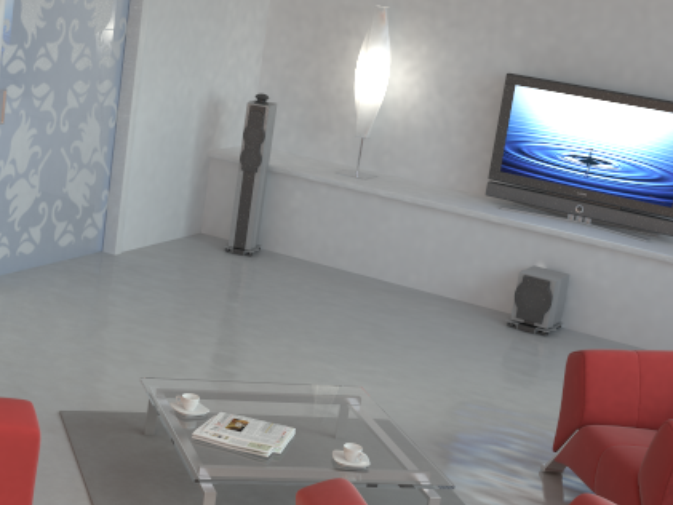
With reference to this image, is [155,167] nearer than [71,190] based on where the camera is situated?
No

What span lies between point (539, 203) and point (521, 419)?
267 centimetres

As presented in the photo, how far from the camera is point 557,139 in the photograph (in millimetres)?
9928

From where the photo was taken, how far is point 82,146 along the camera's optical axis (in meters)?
9.38

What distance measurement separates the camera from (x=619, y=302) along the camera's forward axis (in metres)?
9.53

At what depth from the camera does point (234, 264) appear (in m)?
10.1

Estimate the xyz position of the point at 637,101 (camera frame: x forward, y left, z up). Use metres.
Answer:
(9.65, -1.97, 1.00)

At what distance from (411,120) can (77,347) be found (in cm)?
382

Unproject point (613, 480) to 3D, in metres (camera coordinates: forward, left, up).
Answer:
(6.19, -1.17, -0.97)

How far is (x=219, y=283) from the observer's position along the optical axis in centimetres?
951

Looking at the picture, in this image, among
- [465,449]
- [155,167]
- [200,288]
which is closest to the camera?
[465,449]

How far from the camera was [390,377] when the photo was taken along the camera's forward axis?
8.07 metres

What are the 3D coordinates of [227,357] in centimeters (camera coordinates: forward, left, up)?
(799, 61, -59)

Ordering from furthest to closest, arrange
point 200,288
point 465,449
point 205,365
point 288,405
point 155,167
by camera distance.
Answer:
point 155,167, point 200,288, point 205,365, point 465,449, point 288,405

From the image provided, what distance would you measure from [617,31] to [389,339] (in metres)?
2.79

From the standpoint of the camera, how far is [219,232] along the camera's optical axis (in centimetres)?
1082

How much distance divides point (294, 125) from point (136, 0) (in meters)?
2.04

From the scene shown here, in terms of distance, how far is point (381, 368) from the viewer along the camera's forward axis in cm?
822

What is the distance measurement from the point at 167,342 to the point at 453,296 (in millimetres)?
2659

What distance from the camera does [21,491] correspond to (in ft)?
16.1

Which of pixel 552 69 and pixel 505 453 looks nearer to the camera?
pixel 505 453

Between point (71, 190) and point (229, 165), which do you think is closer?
point (71, 190)

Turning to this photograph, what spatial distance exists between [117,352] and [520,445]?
7.28ft
